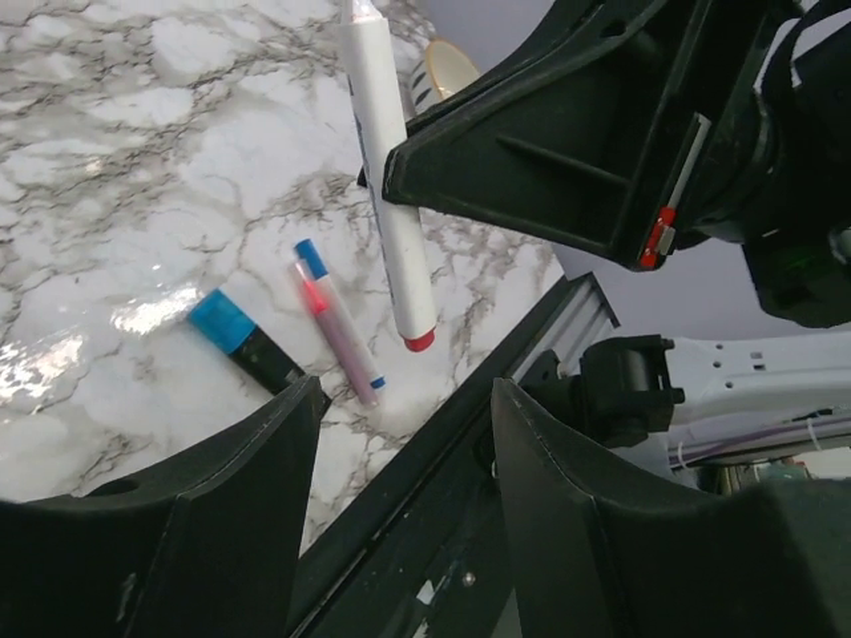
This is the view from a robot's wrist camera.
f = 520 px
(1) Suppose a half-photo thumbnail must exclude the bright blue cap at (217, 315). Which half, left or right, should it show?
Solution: right
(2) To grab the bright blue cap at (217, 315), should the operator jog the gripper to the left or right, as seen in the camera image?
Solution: left
